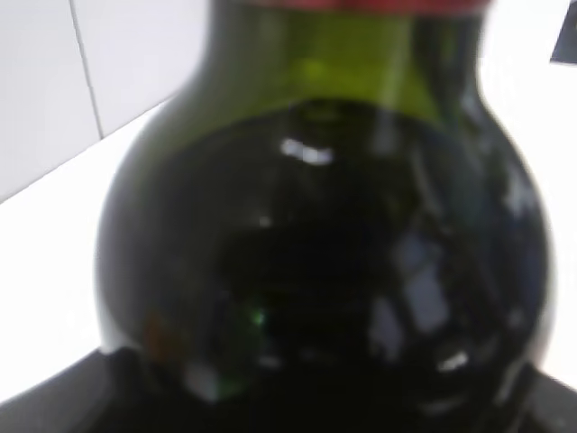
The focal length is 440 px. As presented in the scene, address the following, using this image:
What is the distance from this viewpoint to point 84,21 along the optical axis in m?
0.357

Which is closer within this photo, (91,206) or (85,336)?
(85,336)

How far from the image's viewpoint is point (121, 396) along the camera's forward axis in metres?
0.072

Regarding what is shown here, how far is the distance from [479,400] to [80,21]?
0.385 metres

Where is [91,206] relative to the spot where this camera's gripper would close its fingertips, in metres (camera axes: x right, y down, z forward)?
(-0.135, -0.031, 0.176)

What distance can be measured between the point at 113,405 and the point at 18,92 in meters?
0.318

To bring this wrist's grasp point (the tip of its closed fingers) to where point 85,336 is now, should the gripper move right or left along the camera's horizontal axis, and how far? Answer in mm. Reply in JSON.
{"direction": "left", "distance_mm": 99}

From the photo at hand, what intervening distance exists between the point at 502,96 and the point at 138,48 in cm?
37.2

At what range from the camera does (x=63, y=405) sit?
66 mm

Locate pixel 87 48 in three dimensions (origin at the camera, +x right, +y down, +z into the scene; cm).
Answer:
(-16.8, -12.8, 36.7)

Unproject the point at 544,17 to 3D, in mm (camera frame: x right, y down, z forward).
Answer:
(310, -227, 545)

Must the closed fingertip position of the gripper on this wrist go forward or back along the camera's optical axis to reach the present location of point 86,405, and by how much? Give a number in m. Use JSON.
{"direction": "back", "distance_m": 0.054}

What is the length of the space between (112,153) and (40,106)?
2.35 inches

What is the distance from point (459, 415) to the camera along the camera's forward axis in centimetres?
8.6

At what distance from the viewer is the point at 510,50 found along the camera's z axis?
580 millimetres

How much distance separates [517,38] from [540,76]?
0.247 feet

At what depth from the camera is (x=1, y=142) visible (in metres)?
0.310

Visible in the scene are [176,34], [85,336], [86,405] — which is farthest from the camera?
[176,34]

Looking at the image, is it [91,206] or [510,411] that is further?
[91,206]

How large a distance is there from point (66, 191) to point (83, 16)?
148 mm

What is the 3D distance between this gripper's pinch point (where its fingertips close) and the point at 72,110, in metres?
0.324

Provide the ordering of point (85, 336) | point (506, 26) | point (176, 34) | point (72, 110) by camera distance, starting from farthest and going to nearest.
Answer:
point (506, 26) > point (176, 34) > point (72, 110) > point (85, 336)

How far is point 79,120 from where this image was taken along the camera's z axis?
0.373m

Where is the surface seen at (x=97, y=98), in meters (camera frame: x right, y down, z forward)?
(-0.169, -0.091, 0.389)

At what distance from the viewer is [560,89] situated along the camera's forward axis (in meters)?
0.489

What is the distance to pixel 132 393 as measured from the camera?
3.03 inches

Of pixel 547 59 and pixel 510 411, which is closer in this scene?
pixel 510 411
